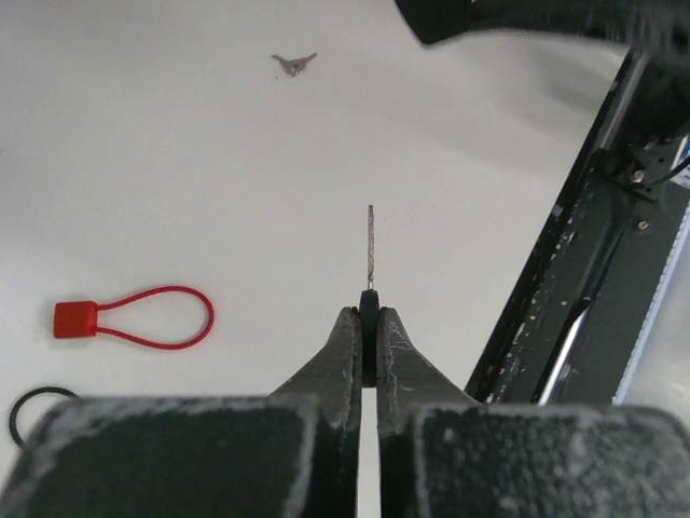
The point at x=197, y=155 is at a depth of 495 mm.
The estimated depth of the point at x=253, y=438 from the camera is 33 mm.
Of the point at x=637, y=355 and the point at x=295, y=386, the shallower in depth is the point at x=295, y=386.
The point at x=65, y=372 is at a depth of 452 mm.
